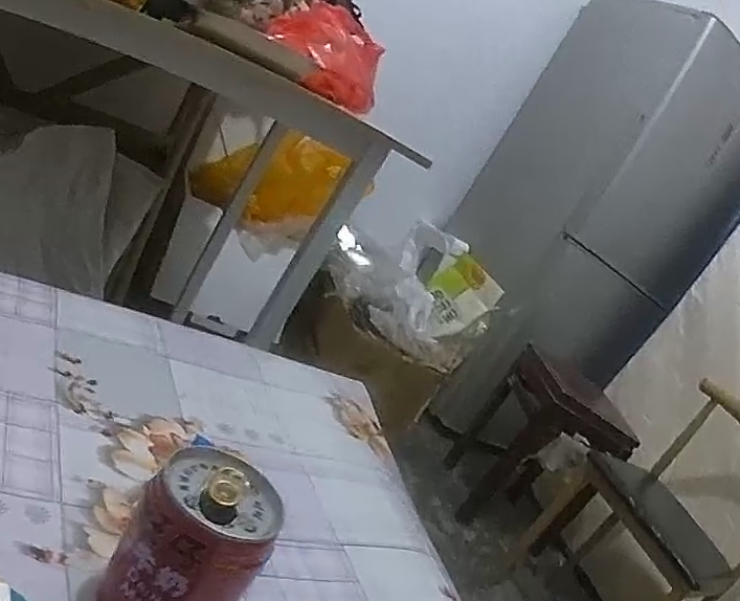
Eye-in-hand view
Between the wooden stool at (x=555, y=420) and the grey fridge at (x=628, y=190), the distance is 0.80 metres.
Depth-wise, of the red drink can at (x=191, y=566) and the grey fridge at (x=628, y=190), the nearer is the red drink can.
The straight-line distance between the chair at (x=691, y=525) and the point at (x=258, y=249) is 1.34 metres.
